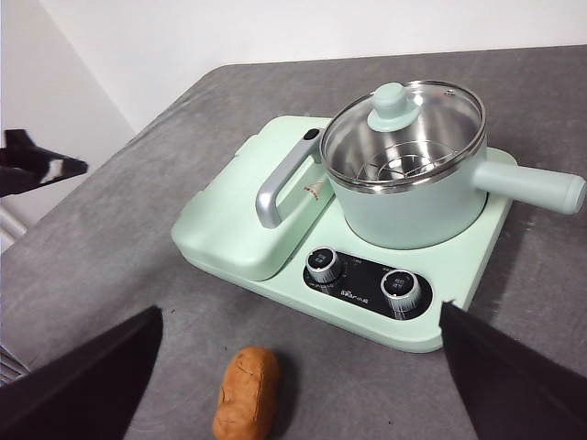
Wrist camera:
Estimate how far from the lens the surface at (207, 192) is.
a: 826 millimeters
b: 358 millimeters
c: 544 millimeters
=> c
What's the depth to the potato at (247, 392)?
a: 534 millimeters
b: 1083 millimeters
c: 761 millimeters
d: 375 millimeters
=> d
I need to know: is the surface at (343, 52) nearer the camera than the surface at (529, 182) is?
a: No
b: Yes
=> a
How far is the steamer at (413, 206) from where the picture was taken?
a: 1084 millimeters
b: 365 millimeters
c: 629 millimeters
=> b
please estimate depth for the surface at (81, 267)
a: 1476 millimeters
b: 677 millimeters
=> b
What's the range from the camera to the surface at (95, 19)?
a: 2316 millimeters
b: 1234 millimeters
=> b
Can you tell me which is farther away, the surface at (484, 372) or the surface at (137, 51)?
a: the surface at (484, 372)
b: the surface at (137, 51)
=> b
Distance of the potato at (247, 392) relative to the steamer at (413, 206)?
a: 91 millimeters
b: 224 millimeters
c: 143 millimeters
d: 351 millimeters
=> b
